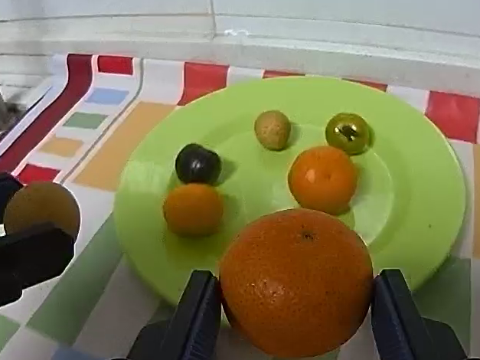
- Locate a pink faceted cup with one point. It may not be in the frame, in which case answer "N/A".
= N/A
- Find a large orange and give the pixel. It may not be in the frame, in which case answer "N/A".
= (x=297, y=283)
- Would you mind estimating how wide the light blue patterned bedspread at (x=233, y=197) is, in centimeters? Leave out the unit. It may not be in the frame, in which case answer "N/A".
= N/A
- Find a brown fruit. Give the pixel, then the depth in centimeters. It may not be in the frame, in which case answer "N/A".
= (x=42, y=210), 13.6 centimetres
